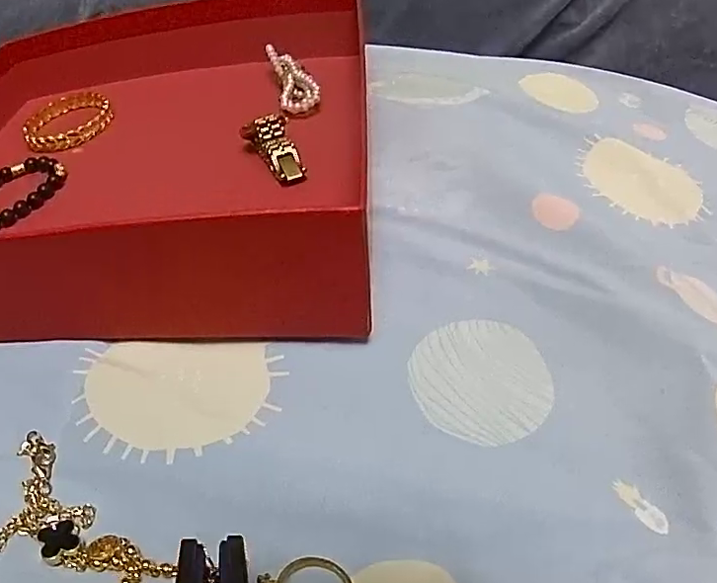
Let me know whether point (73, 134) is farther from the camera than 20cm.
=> yes
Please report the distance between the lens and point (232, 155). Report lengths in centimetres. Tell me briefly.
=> The camera's distance to point (232, 155) comes out to 28.2cm.
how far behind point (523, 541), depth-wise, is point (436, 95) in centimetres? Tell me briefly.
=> The extra depth of point (436, 95) over point (523, 541) is 17.6cm.
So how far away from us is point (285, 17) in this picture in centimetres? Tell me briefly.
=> The camera sees point (285, 17) at a depth of 34.4cm.
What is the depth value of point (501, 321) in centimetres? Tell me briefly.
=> The z-distance from the camera to point (501, 321) is 20.2cm.
